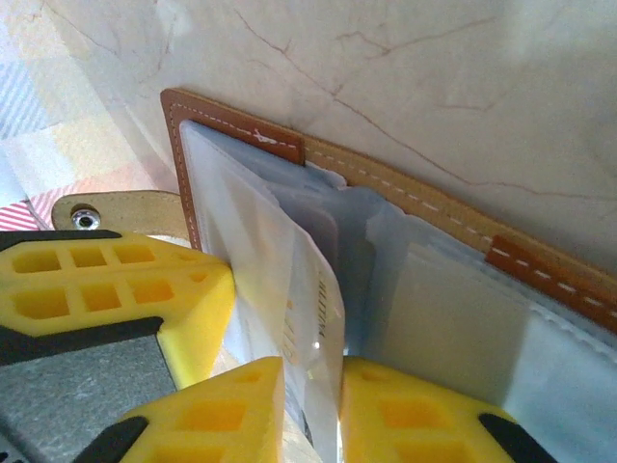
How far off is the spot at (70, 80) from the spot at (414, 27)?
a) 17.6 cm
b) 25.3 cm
a
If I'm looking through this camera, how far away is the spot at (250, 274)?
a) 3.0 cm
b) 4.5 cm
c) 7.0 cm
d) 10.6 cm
d
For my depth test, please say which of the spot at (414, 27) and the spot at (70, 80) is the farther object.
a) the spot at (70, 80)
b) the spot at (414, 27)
a
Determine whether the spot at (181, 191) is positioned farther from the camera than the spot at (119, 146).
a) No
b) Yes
a
